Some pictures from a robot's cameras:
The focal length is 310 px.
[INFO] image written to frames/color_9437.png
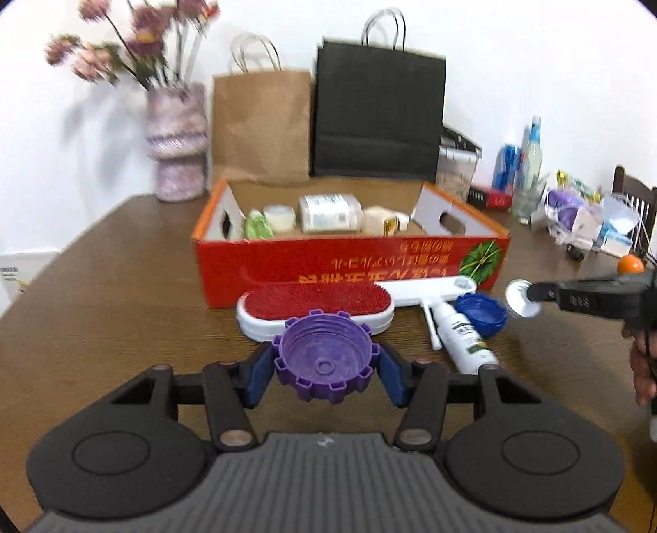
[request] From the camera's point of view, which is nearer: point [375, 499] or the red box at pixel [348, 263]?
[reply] Point [375, 499].
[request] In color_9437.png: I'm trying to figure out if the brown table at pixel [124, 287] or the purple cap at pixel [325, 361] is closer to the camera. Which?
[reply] The purple cap.
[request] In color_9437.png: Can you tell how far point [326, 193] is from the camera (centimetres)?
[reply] 46.9 cm.
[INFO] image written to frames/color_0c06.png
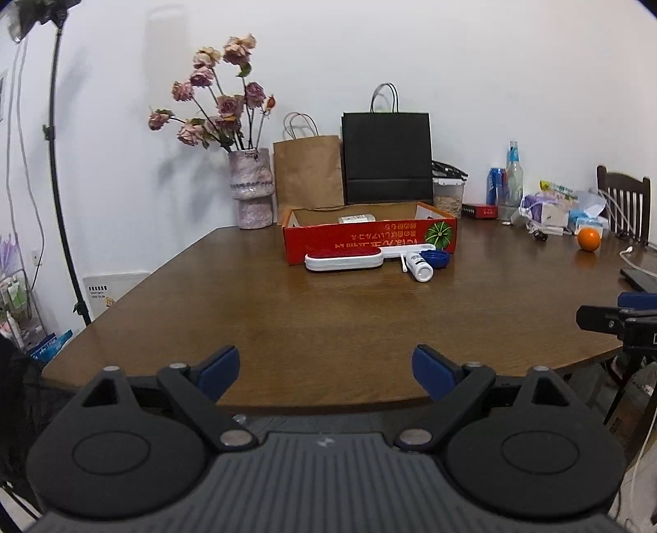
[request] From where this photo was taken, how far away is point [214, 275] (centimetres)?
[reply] 53.9 cm.
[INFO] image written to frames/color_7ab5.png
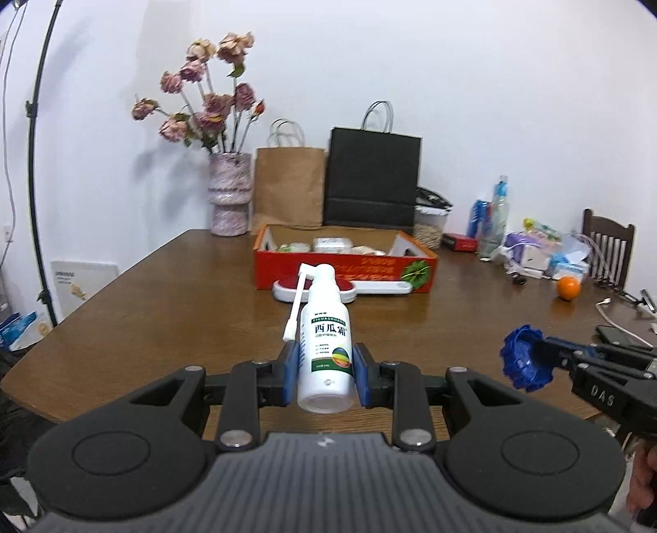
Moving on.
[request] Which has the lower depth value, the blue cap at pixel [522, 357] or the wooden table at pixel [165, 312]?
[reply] The blue cap.
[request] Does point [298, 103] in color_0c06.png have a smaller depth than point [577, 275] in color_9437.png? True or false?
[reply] False.
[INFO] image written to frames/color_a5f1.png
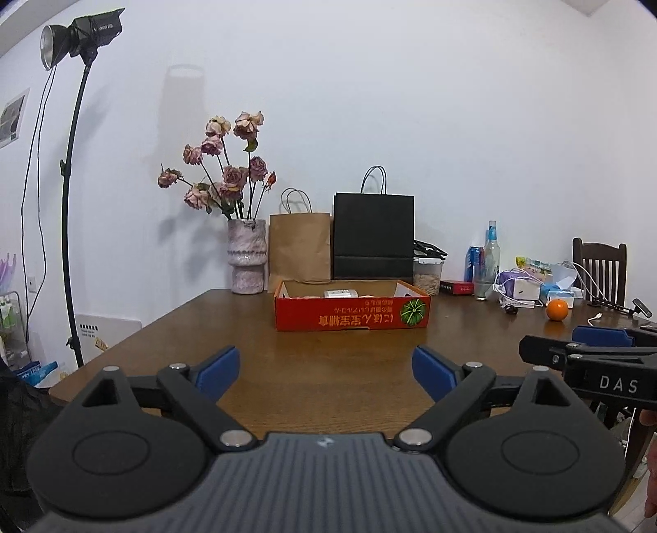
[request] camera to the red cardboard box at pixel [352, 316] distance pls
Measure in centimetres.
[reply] 61.8 cm.
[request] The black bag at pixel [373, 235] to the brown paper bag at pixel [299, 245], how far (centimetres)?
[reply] 23.8 cm.
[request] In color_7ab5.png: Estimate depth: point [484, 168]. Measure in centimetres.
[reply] 90.2 cm.
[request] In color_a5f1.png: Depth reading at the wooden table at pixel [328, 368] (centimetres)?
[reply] 44.6 cm.
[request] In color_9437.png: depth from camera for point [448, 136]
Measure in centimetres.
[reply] 56.8 cm.
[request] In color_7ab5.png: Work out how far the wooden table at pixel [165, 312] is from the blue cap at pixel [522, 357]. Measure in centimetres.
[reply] 45.4 cm.
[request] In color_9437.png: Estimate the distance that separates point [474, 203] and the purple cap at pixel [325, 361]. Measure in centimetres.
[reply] 67.9 cm.
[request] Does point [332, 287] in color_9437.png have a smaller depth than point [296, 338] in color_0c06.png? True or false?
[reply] True.
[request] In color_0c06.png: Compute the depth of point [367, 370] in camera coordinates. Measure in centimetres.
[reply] 26.9 cm.
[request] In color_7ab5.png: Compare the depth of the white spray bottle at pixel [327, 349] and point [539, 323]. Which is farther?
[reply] Point [539, 323].
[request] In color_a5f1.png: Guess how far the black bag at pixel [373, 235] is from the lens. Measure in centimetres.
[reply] 94.7 cm.
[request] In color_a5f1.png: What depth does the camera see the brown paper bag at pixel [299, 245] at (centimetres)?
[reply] 99.4 cm.
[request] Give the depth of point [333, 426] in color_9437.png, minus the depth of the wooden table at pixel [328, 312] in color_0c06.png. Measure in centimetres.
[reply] -20.5 cm.
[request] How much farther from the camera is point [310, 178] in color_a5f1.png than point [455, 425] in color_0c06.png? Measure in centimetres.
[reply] 96.2 cm.
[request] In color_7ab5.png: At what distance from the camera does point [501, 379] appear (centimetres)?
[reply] 32.0 cm.
